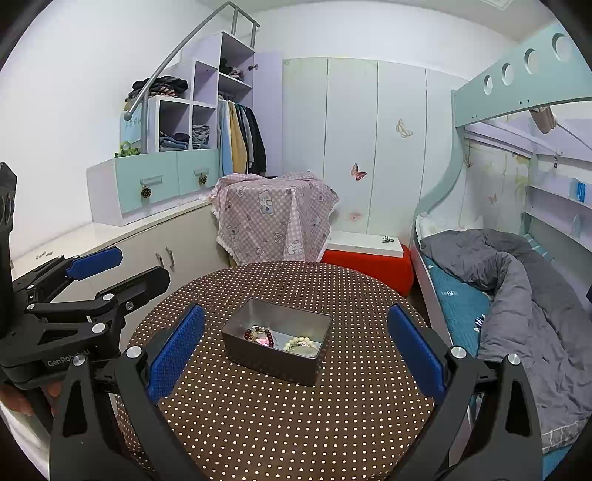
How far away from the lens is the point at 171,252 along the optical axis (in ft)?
2.999

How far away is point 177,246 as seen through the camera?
95.8 centimetres

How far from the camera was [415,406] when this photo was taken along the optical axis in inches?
8.54

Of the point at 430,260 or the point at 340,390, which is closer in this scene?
the point at 340,390

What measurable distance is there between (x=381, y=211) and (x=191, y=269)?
138.7 cm

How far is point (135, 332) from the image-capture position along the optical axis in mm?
334

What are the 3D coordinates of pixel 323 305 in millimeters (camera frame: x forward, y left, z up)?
(452, -58, -129)

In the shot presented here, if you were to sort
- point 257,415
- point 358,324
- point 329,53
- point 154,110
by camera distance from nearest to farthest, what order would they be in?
point 257,415
point 358,324
point 154,110
point 329,53

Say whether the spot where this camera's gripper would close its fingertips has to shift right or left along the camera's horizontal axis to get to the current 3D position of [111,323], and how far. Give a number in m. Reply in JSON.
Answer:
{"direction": "left", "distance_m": 0.087}

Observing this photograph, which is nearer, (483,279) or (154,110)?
(154,110)

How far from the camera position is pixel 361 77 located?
4.420 feet

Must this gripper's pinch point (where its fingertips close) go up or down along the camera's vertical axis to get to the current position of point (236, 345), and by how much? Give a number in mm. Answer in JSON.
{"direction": "down", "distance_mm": 106}

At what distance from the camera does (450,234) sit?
4.294 ft

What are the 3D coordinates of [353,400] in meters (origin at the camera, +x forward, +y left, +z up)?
(0.244, -0.079, -0.212)

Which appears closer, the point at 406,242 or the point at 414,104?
the point at 414,104

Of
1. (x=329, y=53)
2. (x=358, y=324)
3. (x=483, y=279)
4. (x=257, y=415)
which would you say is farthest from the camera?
(x=329, y=53)

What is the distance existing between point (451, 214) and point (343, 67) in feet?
4.621

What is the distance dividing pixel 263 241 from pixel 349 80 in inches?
53.21

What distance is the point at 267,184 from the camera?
4.029 feet

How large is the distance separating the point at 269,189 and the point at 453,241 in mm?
1180

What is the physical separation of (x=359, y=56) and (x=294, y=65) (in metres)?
0.523

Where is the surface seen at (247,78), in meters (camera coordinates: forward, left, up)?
(1.472, 0.377, 1.306)

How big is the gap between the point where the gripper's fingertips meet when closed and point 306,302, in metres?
0.344

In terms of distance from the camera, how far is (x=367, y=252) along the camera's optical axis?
59.38 inches

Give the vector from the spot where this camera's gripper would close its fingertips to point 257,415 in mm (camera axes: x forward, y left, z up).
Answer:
(95, 48, -183)

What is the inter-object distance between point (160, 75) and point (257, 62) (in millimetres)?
824

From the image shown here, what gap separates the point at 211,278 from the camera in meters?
0.544
